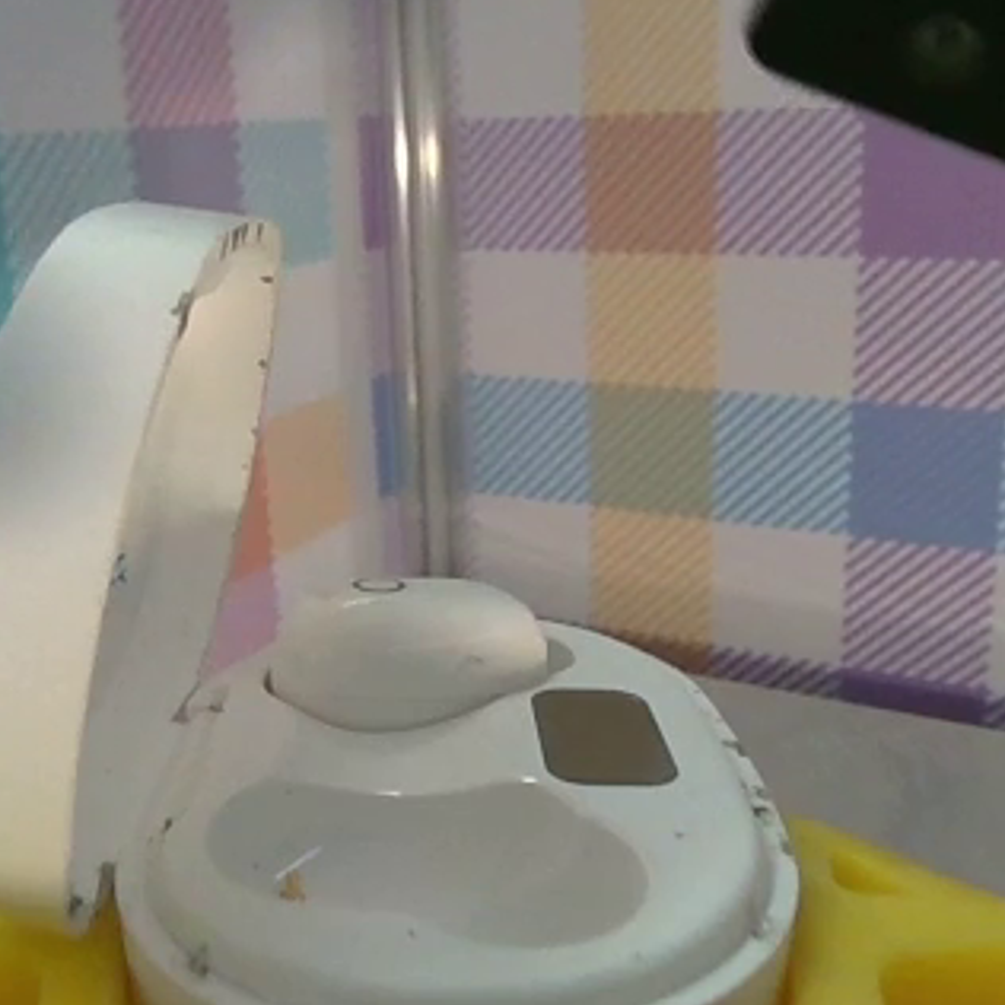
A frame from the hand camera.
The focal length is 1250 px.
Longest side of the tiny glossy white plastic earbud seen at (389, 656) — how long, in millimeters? 20
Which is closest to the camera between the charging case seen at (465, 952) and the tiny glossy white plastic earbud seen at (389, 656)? charging case
